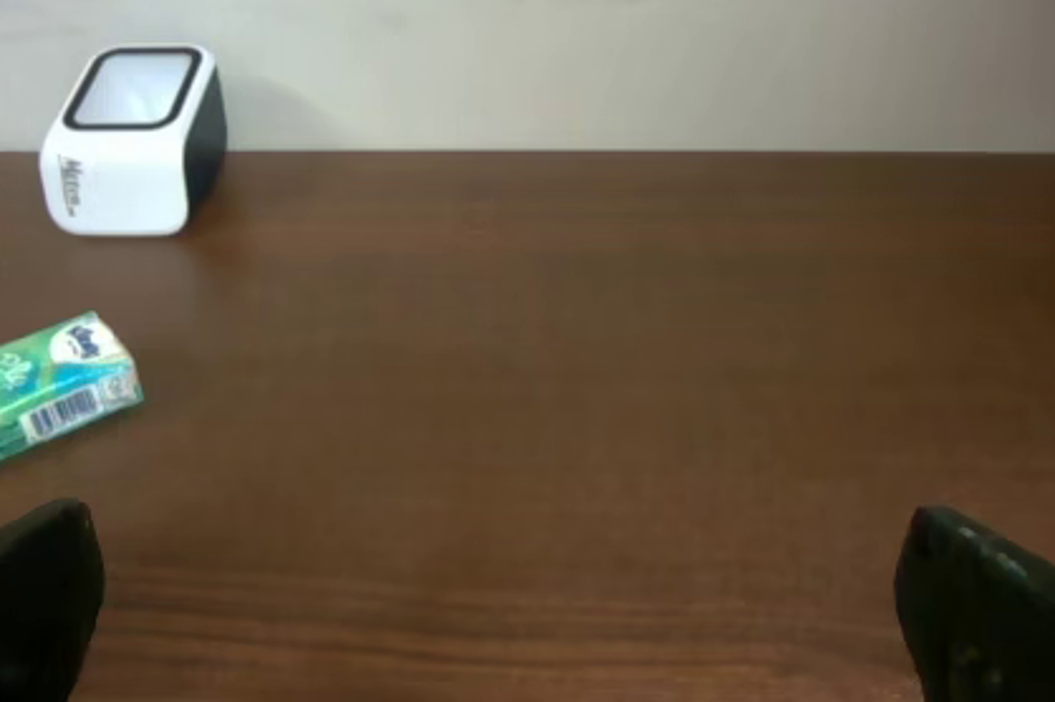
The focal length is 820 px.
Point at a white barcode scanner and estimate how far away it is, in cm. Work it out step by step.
Location: (135, 147)
Edges: (46, 140), (225, 140)
Span in the image = 225 - 46 = 179 px
Actual span ≈ 11.3 cm
Depth = focal length · actual span / span in the image = 820 · 11.3 / 179 = 51.8 cm
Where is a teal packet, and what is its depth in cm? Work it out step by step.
Location: (29, 390)
Edges: (14, 342), (52, 438)
Span in the image = √((52 - 14)² + (438 - 342)²) = 103 px
Actual span ≈ 4.7 cm
Depth = focal length · actual span / span in the image = 820 · 4.7 / 103 = 37.4 cm
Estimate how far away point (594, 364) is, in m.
0.396
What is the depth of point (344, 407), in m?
0.373
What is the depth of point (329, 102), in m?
0.618
